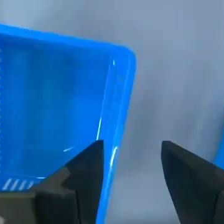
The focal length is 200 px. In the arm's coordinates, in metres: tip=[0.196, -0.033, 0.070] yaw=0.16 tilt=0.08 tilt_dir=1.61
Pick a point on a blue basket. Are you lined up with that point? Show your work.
Blue basket: at (27, 106)
Going straight down, the gripper lands at: (126, 113)
Gap right in the image ≈ -0.087 m
Gap up in the image ≈ 0.007 m
Image right, in the arm's axes = (cos(yaw), sin(yaw)) = (cos(0.16), sin(0.16)) = (0.987, 0.159)
Image up, in the arm's axes = (-sin(yaw), cos(yaw)) = (-0.159, 0.987)
Move = gap right · image right + gap up · image up = -0.087 · (0.987, 0.159) + 0.007 · (-0.159, 0.987) = (-0.087, -0.007) m
New position = tip + move = (0.196, -0.033) + (-0.087, -0.007) = (0.109, -0.040) m
Length of the move = √((-0.087)² + (-0.007)²) = 0.087 m
Lined up (within 0.02 m)? 0.087 ≥ 0.02, so no
